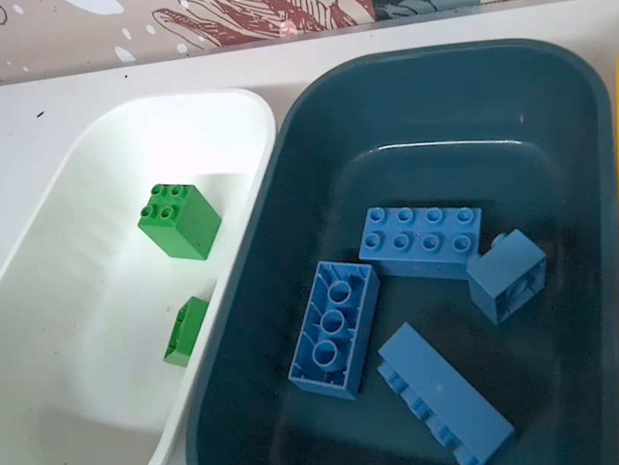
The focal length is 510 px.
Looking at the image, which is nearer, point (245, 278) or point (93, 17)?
point (245, 278)

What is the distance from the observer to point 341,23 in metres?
0.457

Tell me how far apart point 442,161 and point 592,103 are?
3.78 inches

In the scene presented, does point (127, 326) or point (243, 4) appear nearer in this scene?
point (127, 326)

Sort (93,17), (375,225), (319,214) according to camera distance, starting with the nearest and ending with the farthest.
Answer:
(375,225)
(319,214)
(93,17)

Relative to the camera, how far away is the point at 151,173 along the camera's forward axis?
0.397 metres

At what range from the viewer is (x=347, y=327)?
26.5cm

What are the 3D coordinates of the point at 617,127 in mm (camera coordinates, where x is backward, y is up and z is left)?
(-218, 43, -134)

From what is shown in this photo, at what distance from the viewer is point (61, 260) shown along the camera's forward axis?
34.6cm

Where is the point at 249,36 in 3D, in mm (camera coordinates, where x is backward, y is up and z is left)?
(-495, 177, 58)

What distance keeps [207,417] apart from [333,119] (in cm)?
17.7

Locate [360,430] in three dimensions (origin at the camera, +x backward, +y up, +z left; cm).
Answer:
(-25.2, -9.3, -2.6)

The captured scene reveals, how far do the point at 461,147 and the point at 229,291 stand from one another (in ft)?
0.546

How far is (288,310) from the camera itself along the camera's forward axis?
283mm

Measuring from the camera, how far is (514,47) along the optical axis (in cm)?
25.9

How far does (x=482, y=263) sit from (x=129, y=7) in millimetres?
432

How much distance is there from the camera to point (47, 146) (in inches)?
19.41

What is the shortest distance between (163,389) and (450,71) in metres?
0.241

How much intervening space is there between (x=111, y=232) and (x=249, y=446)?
0.663 ft

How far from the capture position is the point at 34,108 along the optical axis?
1.767 ft

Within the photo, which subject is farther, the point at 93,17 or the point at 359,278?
the point at 93,17

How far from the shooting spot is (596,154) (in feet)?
0.712

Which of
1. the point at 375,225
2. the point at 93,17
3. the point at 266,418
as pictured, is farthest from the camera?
the point at 93,17
